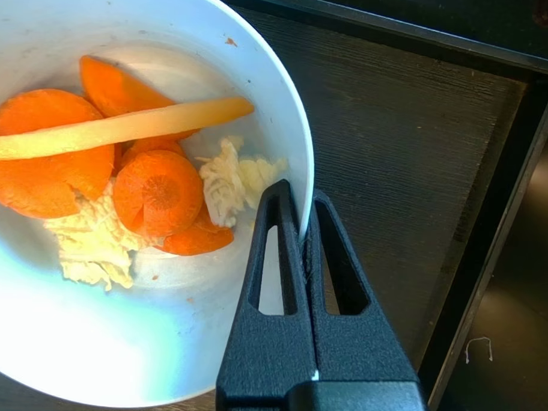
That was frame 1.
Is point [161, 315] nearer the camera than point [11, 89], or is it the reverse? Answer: Point [11, 89]
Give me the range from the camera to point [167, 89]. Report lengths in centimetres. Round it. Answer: 16 centimetres
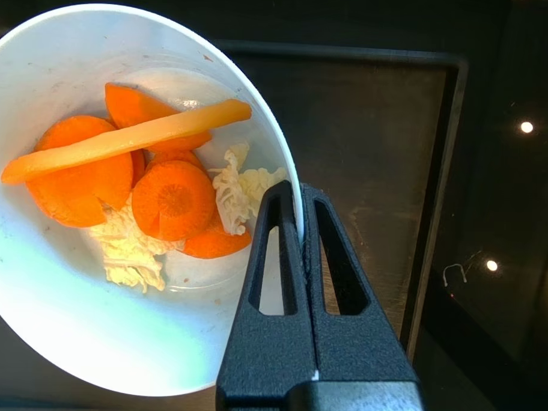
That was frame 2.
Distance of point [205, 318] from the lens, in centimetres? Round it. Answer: 17 centimetres
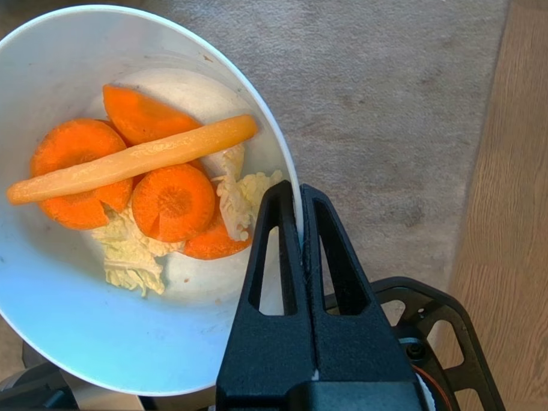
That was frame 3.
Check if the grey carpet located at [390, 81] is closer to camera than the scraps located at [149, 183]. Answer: Nope
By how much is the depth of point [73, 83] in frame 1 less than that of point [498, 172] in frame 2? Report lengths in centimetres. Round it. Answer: 5 centimetres
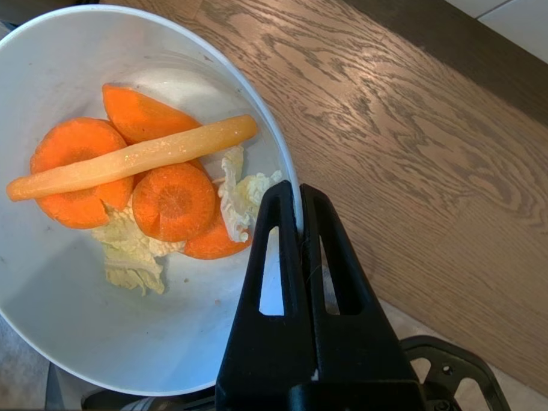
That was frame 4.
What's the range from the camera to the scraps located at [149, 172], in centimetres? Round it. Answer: 14 centimetres
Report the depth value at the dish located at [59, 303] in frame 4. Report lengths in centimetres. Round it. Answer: 15 centimetres
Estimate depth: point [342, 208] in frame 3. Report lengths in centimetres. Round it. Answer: 75 centimetres
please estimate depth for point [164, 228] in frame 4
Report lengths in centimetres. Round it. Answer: 14 centimetres
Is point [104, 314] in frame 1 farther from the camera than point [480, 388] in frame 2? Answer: Nope
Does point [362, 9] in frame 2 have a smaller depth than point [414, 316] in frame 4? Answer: Yep
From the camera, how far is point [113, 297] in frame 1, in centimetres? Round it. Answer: 16 centimetres
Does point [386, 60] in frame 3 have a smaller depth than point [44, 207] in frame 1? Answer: Nope
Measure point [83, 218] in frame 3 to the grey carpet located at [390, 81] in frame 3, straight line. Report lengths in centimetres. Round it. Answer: 66 centimetres
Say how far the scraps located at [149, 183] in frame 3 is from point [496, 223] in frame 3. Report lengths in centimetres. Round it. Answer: 77 centimetres
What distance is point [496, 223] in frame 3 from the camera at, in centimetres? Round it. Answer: 74 centimetres
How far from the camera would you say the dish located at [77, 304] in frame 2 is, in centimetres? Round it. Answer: 16 centimetres
